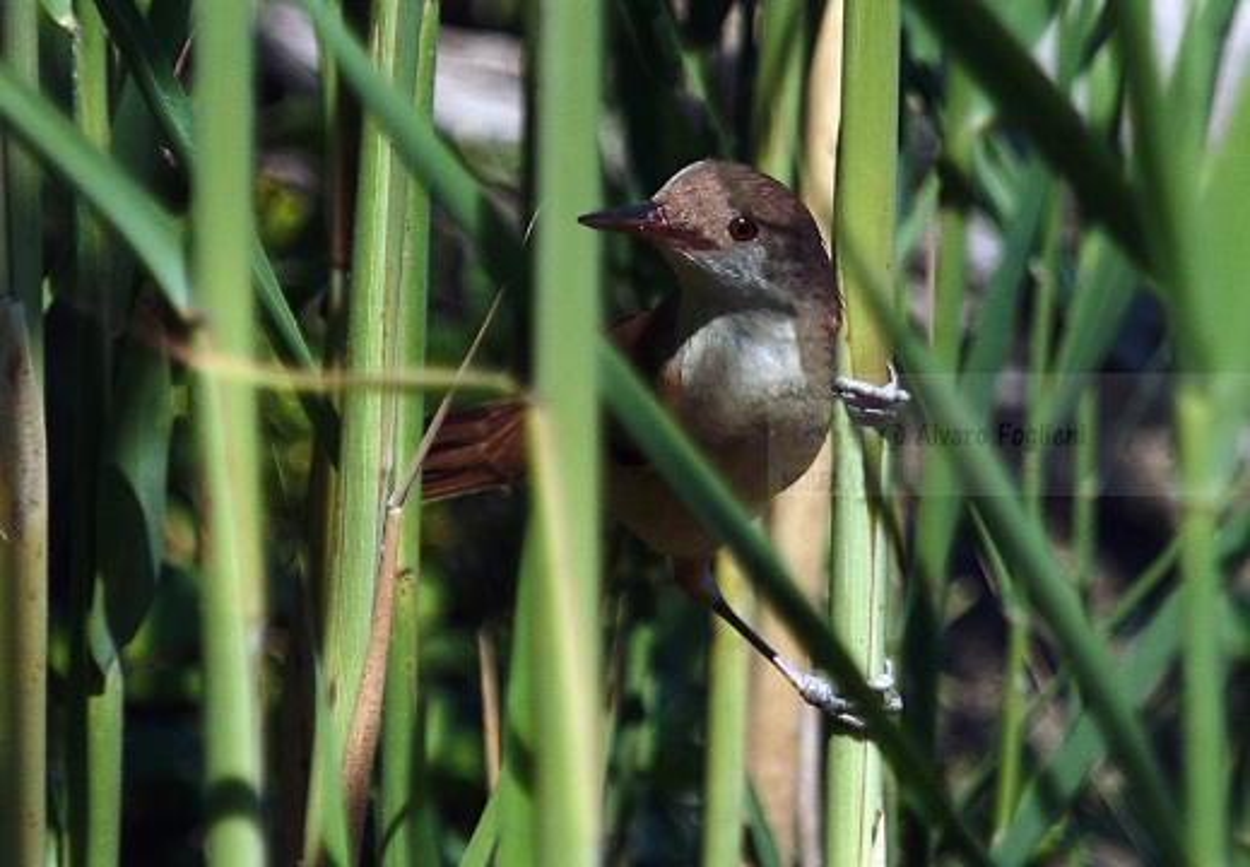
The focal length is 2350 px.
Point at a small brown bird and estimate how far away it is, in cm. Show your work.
Location: (706, 376)
Edges: (649, 545), (769, 179)
Span in pixels = sqrt((769 - 649)**2 + (545 - 179)**2) = 385 px
Real span ~ 7.0 cm
Depth = focal length * real span / span in pixels = 2350 * 7.0 / 385 = 42.7 cm
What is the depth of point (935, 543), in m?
0.345
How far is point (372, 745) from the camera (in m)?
0.317
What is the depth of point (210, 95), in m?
0.244
